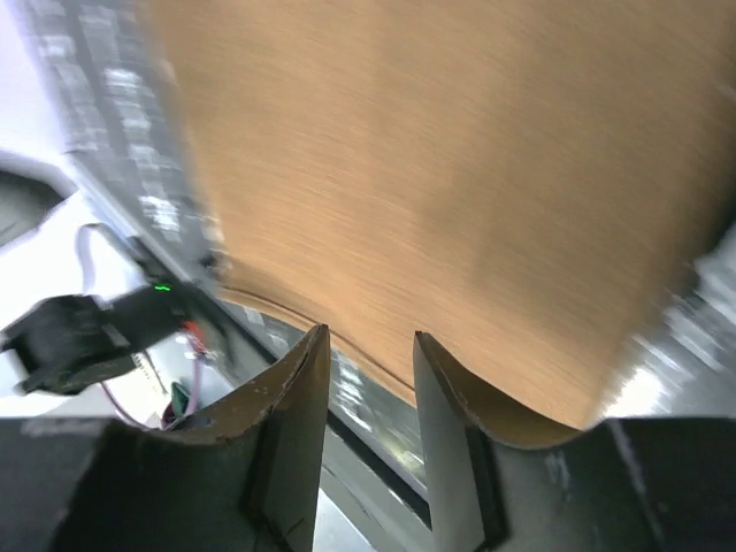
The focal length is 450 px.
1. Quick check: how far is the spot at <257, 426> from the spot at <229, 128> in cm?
The actual distance between the spot at <257, 426> and the spot at <229, 128> is close to 21.2 cm.
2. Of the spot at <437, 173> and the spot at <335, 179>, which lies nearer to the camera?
Of the two, the spot at <437, 173> and the spot at <335, 179>, the one nearest the camera is the spot at <437, 173>.
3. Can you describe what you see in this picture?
Two dark gripper fingers point toward a blurry, flat brown surface with shiny, clear-looking material around it, and a black device with a small green light is on the left.
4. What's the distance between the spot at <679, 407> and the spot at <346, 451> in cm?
The direct distance between the spot at <679, 407> and the spot at <346, 451> works out to 26.1 cm.
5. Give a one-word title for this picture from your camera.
Gripper
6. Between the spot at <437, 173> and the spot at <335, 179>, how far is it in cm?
The spot at <437, 173> lies at a distance from the spot at <335, 179> of about 5.8 cm.
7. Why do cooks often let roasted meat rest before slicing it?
Resting helps the meat hold on to more of its juices when it is cut.
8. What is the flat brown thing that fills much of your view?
It looks like a sheet or piece of cardboard, though it is too blurry to be certain.
